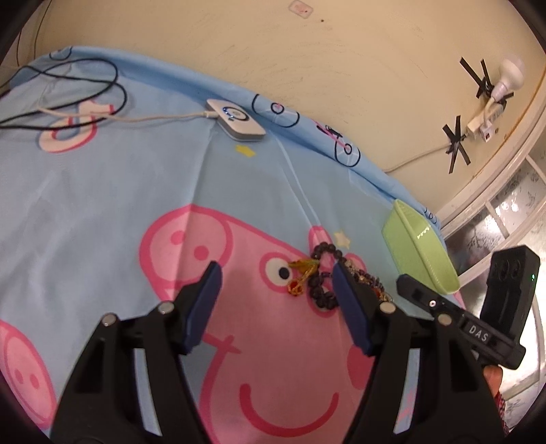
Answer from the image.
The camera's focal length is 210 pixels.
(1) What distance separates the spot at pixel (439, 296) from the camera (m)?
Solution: 0.133
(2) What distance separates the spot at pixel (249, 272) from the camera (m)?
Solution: 0.147
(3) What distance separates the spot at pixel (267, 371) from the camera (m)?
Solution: 0.105
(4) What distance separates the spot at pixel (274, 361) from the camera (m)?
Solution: 0.112
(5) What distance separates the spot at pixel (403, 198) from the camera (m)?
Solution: 0.468
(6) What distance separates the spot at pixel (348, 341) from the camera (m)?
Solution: 0.149
